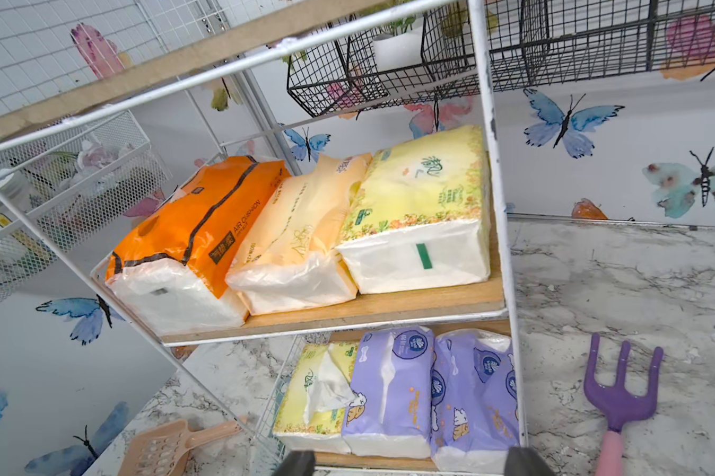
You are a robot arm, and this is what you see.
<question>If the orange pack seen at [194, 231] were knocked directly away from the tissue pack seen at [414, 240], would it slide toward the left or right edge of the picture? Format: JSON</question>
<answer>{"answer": "left"}</answer>
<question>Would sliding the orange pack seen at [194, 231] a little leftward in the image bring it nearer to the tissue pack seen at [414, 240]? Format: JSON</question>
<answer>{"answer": "no"}</answer>
